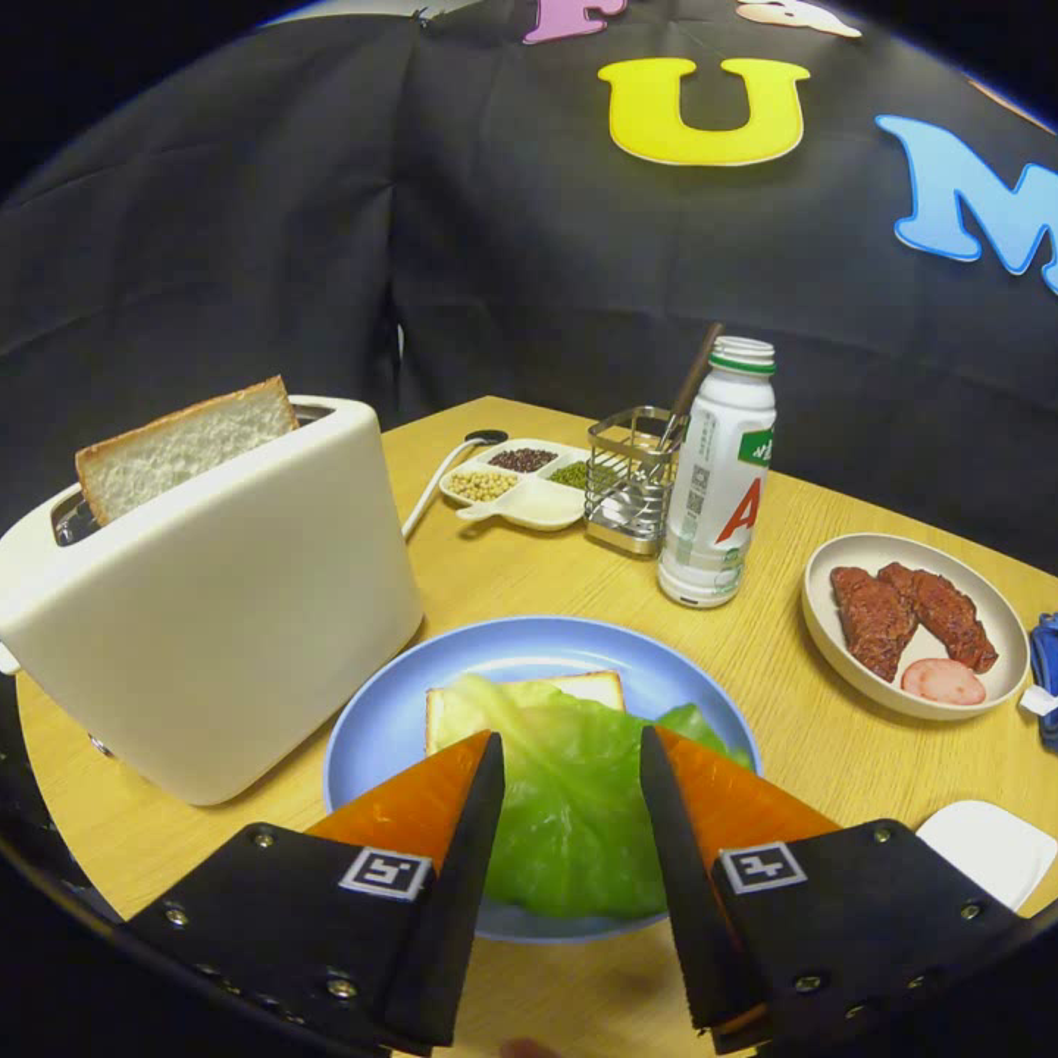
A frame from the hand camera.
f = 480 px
Operator: Which half of the photo, left or right, would you crop off to keep the white bottle at pixel (x=717, y=479)?
Robot: left
Operator: If a flash went off at the camera, which object would its light reach first, the white toaster or the white bottle at pixel (x=717, y=479)?
Robot: the white toaster
Operator: Rebuilding this photo as paper cutout layers, should the white bottle at pixel (x=717, y=479) be placed behind the white toaster?
Robot: yes
Operator: After mirroring the image left-to-right, would the white bottle at pixel (x=717, y=479) sit to the left or right of the white toaster?
Robot: left
Operator: Which way, right or left, should you tell someone standing behind the camera and facing the same way to turn so the white toaster is straight ahead?
Robot: left
